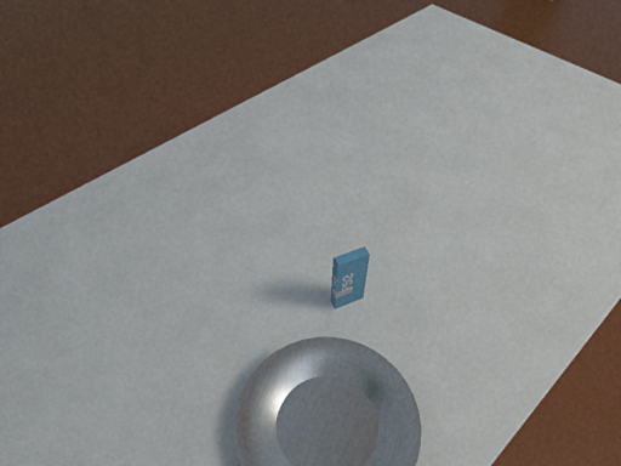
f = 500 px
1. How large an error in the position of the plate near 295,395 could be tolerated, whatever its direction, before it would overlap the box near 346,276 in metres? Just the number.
0.040
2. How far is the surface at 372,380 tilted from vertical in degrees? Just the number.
70
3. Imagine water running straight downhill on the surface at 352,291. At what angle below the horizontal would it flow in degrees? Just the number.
90
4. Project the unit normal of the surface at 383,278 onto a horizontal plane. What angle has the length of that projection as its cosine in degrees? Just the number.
90
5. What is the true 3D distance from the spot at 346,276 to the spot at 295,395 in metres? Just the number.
0.120
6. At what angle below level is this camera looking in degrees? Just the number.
50
